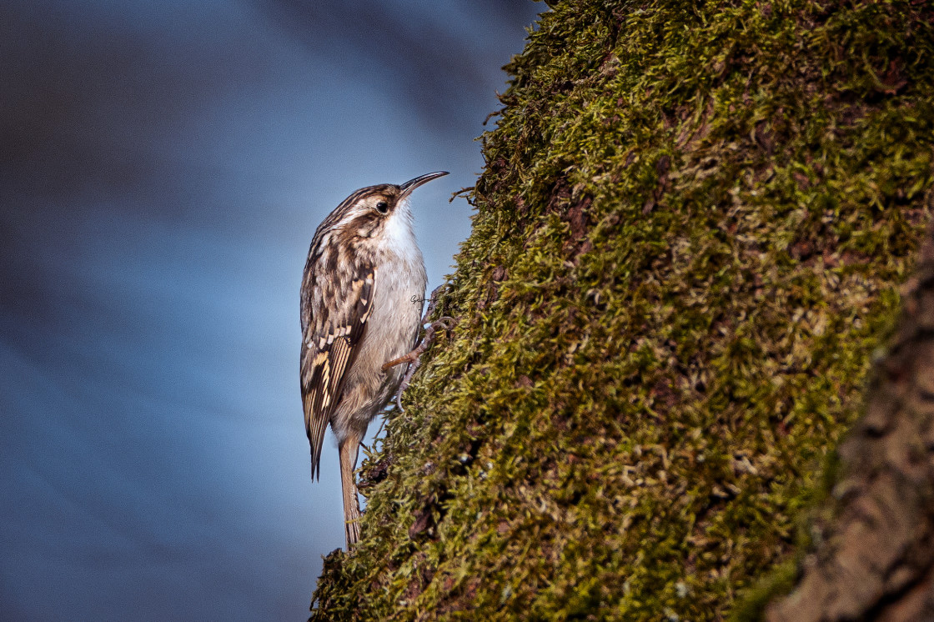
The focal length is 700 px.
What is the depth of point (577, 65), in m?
0.12
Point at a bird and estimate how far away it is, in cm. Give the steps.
Position in the image: (359, 319)
Edge pixels: (348, 549), (379, 185)
Span in the image = √((379 - 348)² + (549 - 185)²) = 365 px
True span ≈ 10.6 cm
Depth = focal length · true span / span in the image = 700 · 10.6 / 365 = 20.3 cm
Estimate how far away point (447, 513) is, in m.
0.10
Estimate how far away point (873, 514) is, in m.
0.07
